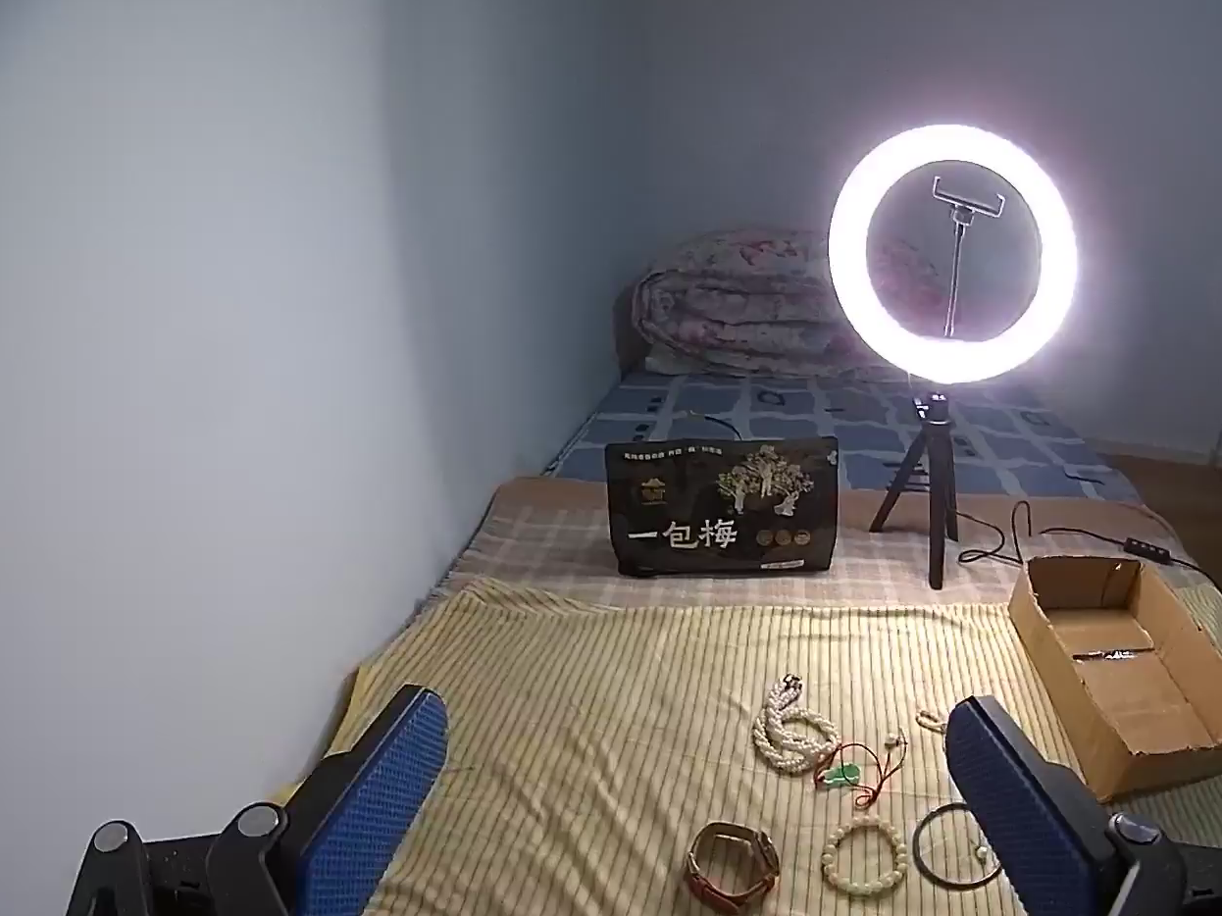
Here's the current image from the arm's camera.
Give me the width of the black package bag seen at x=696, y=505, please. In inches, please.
about 5.5 inches
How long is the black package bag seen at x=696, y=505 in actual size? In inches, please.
about 9.2 inches
